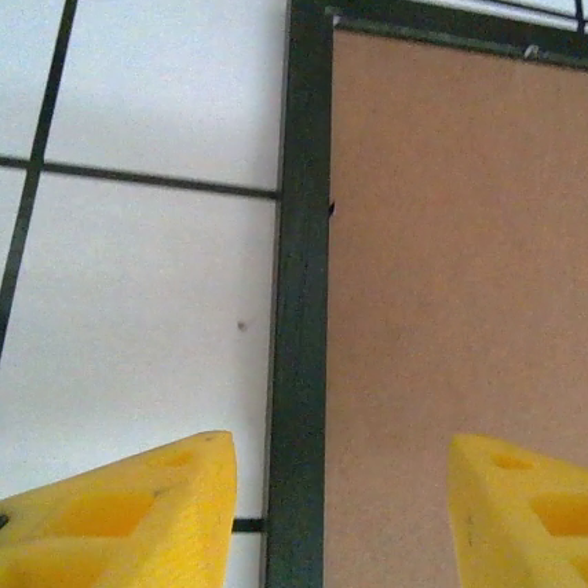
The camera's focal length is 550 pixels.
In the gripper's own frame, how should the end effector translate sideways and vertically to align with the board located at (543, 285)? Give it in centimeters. right: 7.2 centimeters / down: 2.1 centimeters
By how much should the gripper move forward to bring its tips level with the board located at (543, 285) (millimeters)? 100 millimeters
